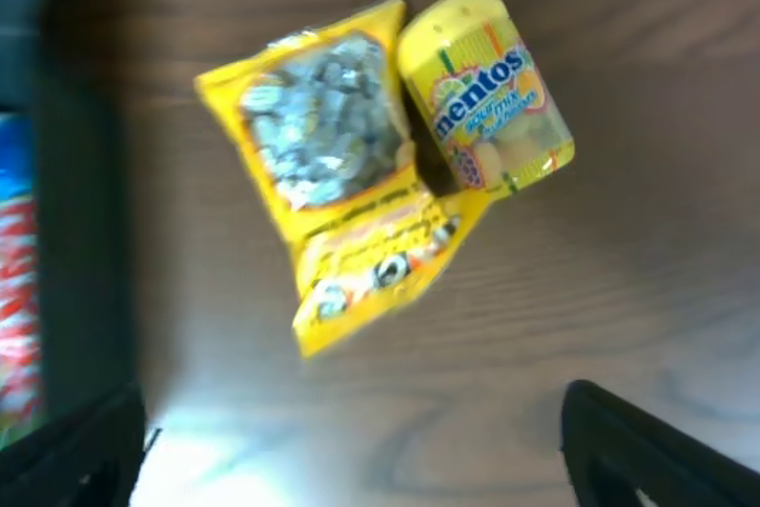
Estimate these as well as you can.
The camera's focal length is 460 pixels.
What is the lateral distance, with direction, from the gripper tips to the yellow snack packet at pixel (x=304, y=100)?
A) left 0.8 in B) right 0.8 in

A

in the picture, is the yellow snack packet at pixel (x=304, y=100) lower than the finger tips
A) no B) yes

A

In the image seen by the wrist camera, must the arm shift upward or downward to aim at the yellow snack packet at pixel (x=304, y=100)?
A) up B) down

A

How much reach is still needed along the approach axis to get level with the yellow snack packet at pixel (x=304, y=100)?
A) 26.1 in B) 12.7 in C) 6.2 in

C

